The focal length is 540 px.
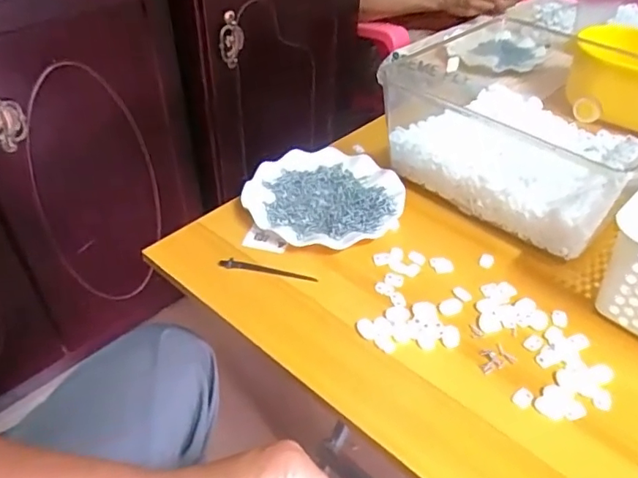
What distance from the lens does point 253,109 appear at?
3.732 feet

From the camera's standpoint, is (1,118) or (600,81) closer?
(1,118)

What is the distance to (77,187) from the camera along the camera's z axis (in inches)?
33.83

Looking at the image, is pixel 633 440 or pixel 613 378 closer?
pixel 633 440

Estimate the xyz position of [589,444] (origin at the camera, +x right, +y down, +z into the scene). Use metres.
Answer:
(0.218, 0.165, 0.430)

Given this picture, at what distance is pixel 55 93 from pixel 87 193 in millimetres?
173

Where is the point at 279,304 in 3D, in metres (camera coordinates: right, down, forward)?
(-0.039, 0.065, 0.537)

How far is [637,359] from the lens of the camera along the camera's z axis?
0.49 m

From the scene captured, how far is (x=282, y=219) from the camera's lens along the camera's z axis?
1.993ft

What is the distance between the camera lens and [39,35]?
27.68 inches

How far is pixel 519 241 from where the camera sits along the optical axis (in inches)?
23.85

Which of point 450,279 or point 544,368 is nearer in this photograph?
point 544,368

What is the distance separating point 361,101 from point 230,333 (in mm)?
632

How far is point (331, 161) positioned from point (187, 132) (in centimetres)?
37.0

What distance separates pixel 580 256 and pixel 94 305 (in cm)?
81.1

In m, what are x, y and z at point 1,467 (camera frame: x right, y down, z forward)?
(-0.190, 0.136, 0.327)

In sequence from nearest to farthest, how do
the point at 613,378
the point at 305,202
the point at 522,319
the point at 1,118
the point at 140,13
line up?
the point at 613,378, the point at 522,319, the point at 305,202, the point at 1,118, the point at 140,13

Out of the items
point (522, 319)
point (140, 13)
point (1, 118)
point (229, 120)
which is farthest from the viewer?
point (229, 120)

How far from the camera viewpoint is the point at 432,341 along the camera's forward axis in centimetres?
50.6

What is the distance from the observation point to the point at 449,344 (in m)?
0.50

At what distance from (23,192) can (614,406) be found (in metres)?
0.79

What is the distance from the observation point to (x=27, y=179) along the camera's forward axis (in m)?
0.79

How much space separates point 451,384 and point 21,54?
658 millimetres
